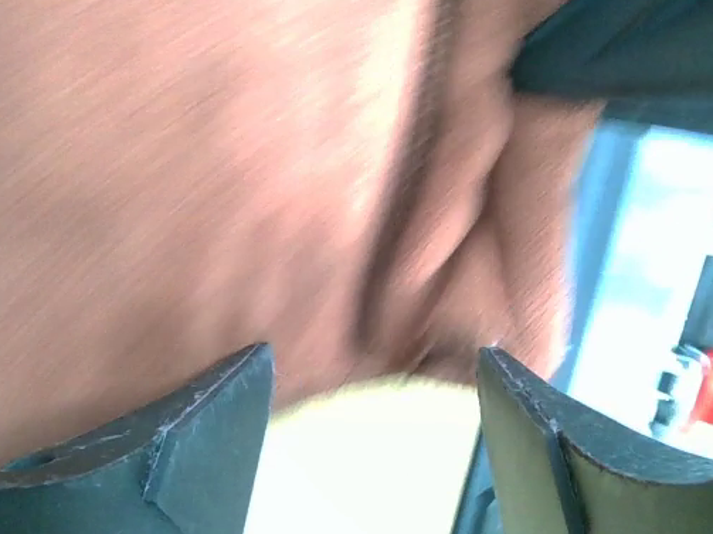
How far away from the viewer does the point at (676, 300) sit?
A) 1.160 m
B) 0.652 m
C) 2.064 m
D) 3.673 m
B)
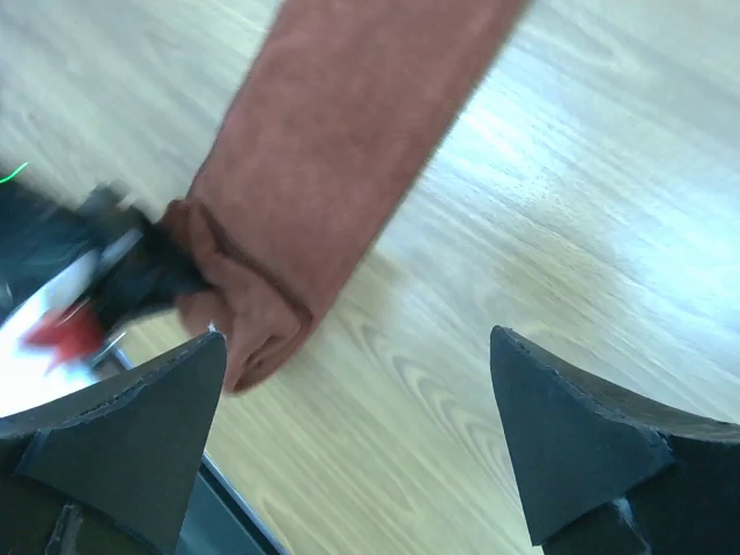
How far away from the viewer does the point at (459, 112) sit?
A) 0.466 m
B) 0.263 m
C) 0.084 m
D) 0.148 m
B)
